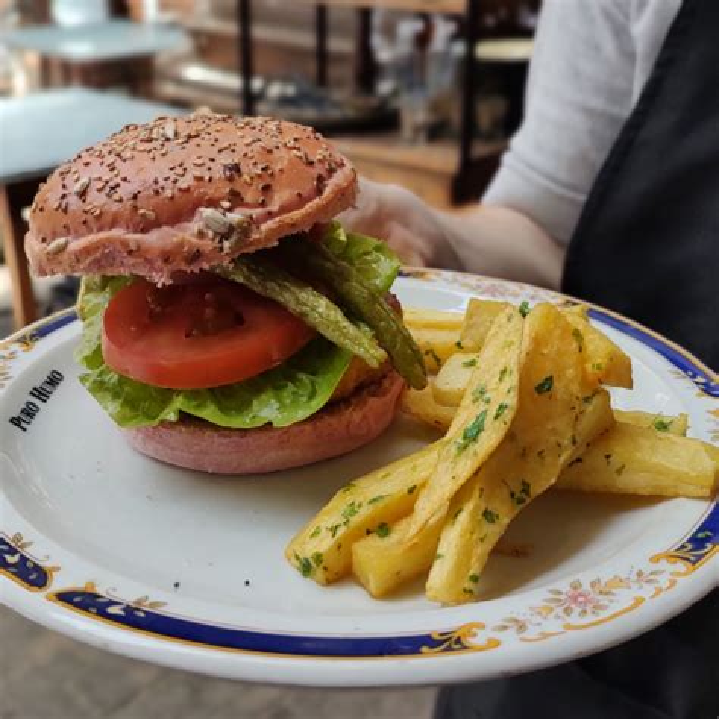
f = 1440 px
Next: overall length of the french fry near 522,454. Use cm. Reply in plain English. In the real world, the longest dimension of the french fry near 522,454 is about 9 centimetres.
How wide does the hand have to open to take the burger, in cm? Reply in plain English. In reality, the burger is 12 centimetres wide.
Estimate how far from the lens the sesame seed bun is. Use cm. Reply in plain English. The image puts the sesame seed bun at a depth of 47 centimetres.
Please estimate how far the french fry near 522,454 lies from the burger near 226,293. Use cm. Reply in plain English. The french fry near 522,454 and the burger near 226,293 sit about 12 centimetres from each other.
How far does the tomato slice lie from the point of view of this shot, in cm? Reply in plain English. The distance from the camera to the tomato slice is 48 centimetres.
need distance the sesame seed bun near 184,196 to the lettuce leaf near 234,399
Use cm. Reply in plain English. Measured in 3D, the distance from the sesame seed bun near 184,196 to the lettuce leaf near 234,399 is 7 centimetres.
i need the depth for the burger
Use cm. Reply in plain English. The distance between the lens and the burger is 49 centimetres.
